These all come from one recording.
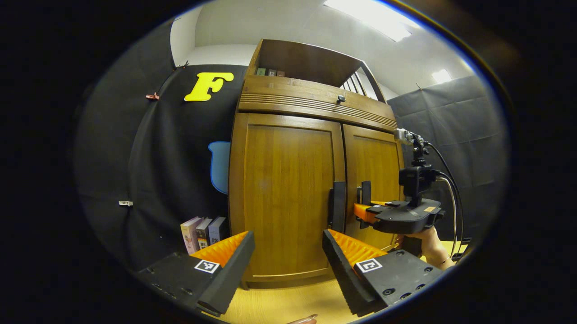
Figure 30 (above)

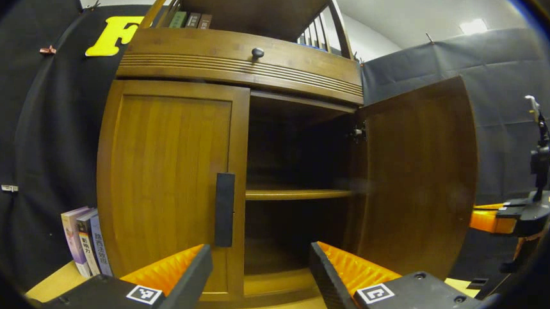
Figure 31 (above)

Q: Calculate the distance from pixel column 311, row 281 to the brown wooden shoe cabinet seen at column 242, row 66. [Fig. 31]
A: 657mm
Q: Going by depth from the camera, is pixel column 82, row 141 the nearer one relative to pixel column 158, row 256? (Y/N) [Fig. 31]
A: N
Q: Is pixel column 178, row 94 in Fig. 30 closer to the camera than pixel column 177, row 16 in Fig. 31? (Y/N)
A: N
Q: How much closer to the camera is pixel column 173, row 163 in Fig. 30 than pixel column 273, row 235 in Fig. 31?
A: 204mm
